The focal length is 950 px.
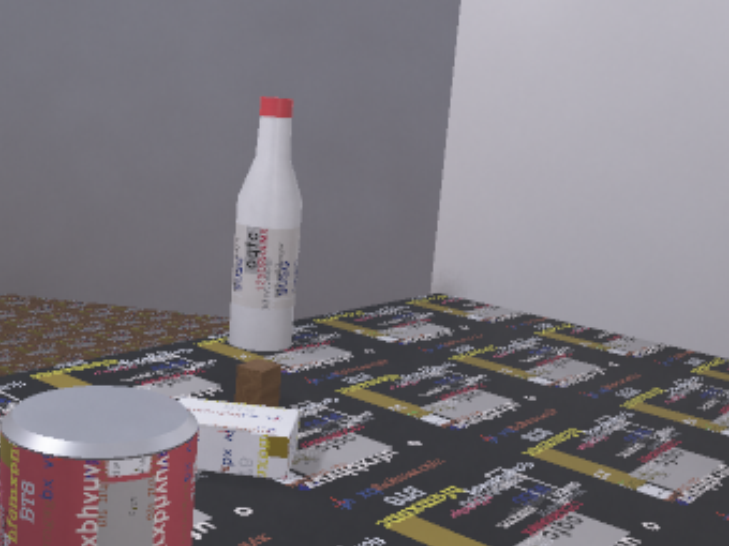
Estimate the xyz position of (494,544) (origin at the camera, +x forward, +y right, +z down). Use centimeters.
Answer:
(53.1, 7.2, 15.1)

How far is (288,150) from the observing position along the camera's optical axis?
2.854 feet

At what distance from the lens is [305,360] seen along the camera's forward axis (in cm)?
86.2

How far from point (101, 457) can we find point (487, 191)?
894 millimetres

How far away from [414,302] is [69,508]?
33.18 inches

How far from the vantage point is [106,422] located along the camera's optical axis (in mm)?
352

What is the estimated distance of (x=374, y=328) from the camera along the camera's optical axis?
100.7 cm

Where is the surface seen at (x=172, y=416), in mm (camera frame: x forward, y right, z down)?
(366, -74, 55)

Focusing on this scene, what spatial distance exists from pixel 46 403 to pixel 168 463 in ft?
0.196

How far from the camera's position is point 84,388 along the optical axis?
1.276 ft

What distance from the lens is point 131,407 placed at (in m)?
0.371

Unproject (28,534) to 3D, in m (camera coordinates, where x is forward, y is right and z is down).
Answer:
(0.337, -0.120, 0.094)

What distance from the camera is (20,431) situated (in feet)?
1.111

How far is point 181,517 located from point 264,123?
21.73 inches

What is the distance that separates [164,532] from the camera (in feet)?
1.147

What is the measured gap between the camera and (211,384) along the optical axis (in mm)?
768
